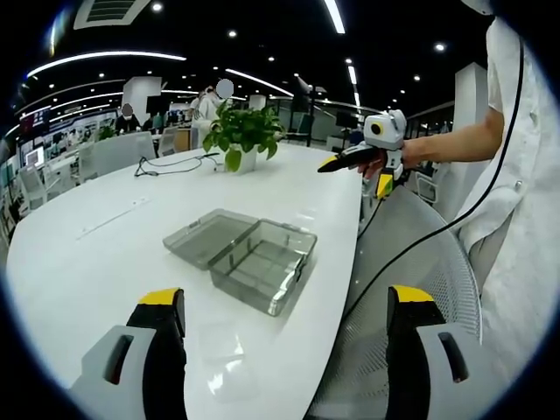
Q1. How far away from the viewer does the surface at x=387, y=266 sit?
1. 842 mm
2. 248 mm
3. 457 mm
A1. 2

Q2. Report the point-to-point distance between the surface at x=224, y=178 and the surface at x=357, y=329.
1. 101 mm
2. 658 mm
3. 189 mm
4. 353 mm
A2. 2

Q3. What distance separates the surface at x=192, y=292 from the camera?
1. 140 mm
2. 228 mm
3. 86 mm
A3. 2

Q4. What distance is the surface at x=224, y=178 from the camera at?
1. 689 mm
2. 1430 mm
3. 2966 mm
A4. 1

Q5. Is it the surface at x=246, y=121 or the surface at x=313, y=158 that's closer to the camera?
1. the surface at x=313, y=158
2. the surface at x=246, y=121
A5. 2

